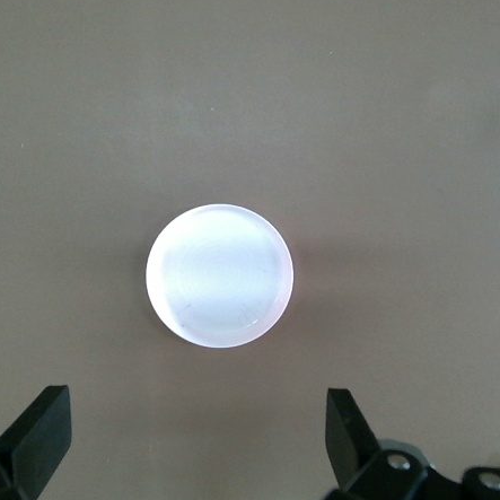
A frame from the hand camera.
<question>What does the plate at pixel (220, 272) measure across?</question>
<answer>Probably around 18.4cm.</answer>
